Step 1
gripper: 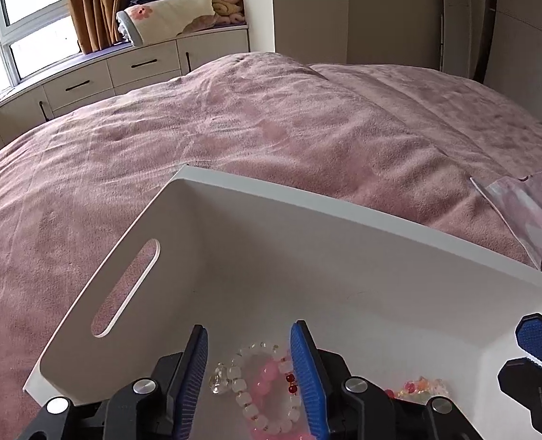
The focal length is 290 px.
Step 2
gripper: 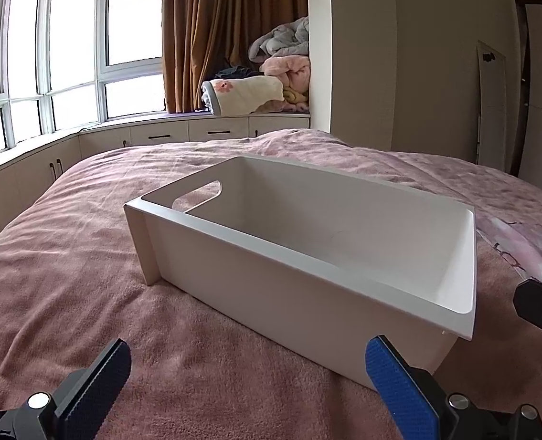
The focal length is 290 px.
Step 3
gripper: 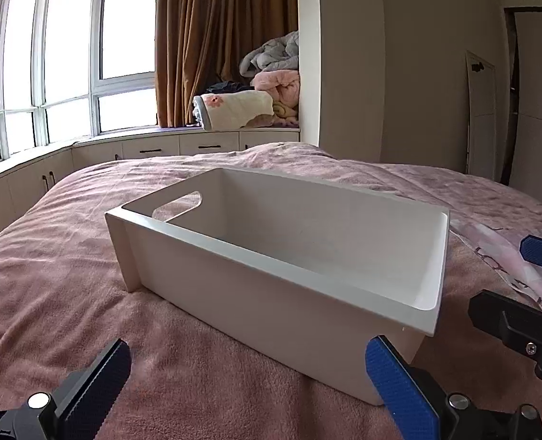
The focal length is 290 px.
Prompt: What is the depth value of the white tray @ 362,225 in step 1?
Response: 16.4 cm

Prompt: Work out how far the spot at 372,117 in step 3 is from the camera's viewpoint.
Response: 147.7 cm

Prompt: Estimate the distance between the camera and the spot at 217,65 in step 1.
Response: 56.7 cm

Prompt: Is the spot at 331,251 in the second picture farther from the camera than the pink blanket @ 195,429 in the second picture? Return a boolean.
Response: True

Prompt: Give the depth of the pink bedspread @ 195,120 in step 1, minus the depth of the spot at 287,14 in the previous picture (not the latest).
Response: -140.8 cm

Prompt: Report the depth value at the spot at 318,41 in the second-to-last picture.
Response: 141.9 cm

